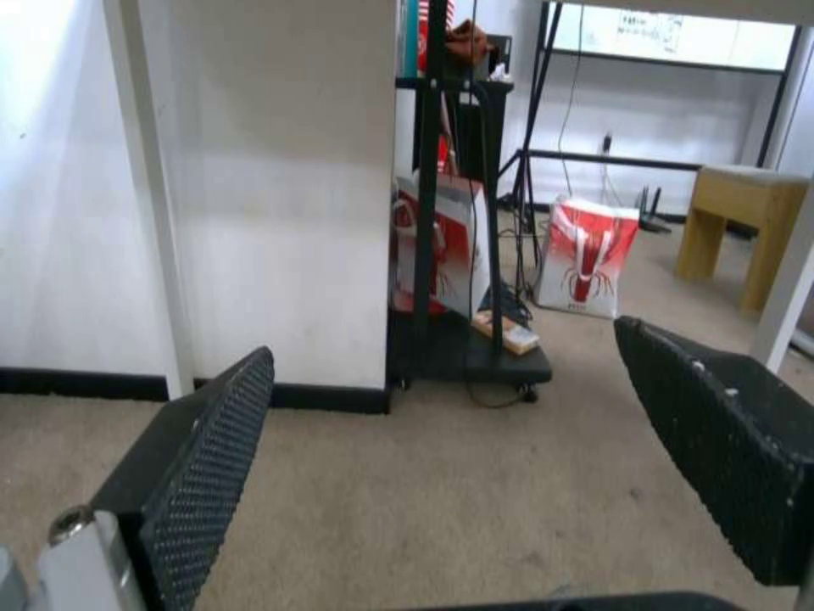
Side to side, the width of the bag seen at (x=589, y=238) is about 29 centimeters.
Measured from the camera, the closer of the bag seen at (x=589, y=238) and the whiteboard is the bag.
